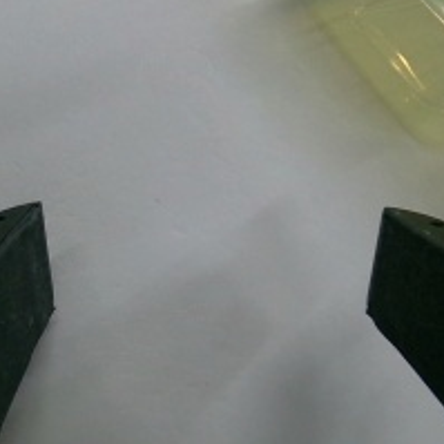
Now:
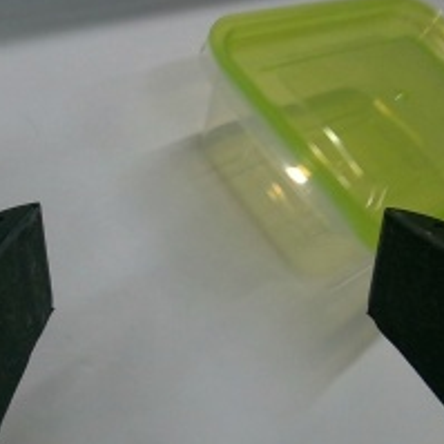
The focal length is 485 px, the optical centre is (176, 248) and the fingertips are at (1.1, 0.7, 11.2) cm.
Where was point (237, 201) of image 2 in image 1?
[348, 63]
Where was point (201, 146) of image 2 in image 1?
[304, 1]
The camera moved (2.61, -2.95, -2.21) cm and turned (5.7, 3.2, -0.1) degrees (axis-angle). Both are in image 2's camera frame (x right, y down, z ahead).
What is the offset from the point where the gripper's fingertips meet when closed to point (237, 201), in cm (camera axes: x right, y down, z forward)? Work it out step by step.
In image 1: (348, 63)
Lens distortion: small
With the camera's turn undone = (348, 63) rotated by (-5.7, -3.2, 0.1) degrees = (313, 119)
Disparity in y = 119 - 201 = -82 px
Pixels from centre = 119 - 248 = -129 px
Depth = (focal length × move down - pixels from centre × move ahead) / disparity = (485 × (-2.95) - (-129) × (-2.21)) / (-82) = (-1430.75 - 285.09) / (-82) = -1715.84 / (-82) = 20.9 cm
Right of the camera = (x - centre x) × depth / focal length = (237 - 176) × 20.9 / 485 = 2.6 cm
Down from the camera = (y - centre y) × depth / focal length = (201 - 248) × 20.9 / 485 = -2.0 cm
From the fingertips = (right, down, depth) - fingertips = (2.6, -2.0, 20.9) - (1.1, 0.7, 11.2) = (1.5, -2.7, 9.7) cm
Between the fingers? no
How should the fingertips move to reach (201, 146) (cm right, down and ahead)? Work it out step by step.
In image 1: (304, 1)
Lens distortion: small
With the camera's turn undone = (304, 1) rotated by (-5.7, -3.2, 0.1) degrees = (271, 62)
Disparity in y = 62 - 146 = -84 px
Pixels from centre = 62 - 248 = -186 px
Depth = (focal length × move down - pixels from centre × move ahead) / disparity = (485 × (-2.95) - (-186) × (-2.21)) / (-84) = (-1430.75 - 411.06) / (-84) = -1841.81 / (-84) = 21.9 cm
Right of the camera = (x - centre x) × depth / focal length = (201 - 176) × 21.9 / 485 = 1.1 cm
Down from the camera = (y - centre y) × depth / focal length = (146 - 248) × 21.9 / 485 = -4.6 cm
From the fingertips = (right, down, depth) - fingertips = (1.1, -4.6, 21.9) - (1.1, 0.7, 11.2) = (0.0, -5.3, 10.7) cm
Between the fingers? no
